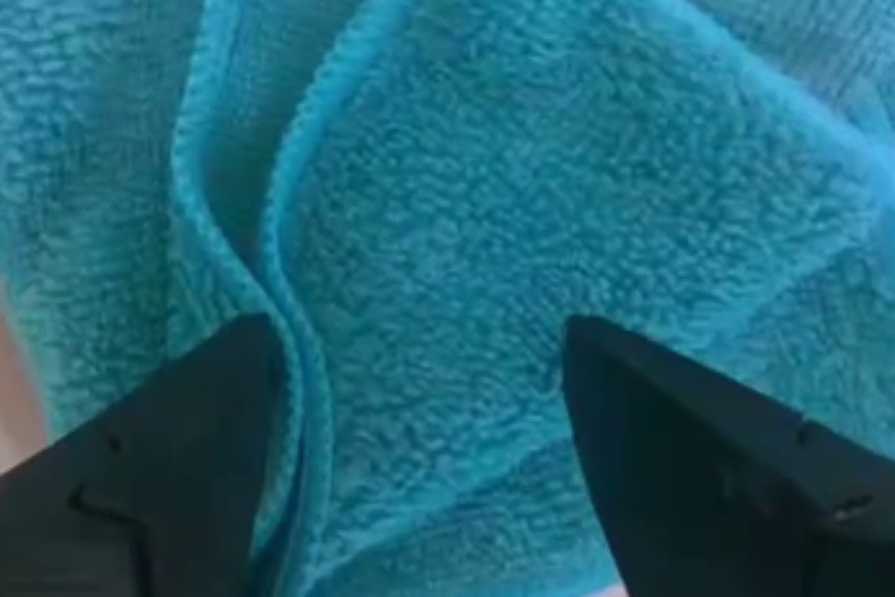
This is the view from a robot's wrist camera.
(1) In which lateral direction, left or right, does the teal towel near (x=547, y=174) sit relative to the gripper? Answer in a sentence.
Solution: In this image, the teal towel sits on the gripper's right.
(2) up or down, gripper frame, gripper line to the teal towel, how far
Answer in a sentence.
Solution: The up/down move of the end effector in its own frame that lines it up with the teal towel is 18 mm up.
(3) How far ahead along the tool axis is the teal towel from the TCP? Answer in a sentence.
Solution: To be level with the teal towel, the gripper must still advance 15 mm.
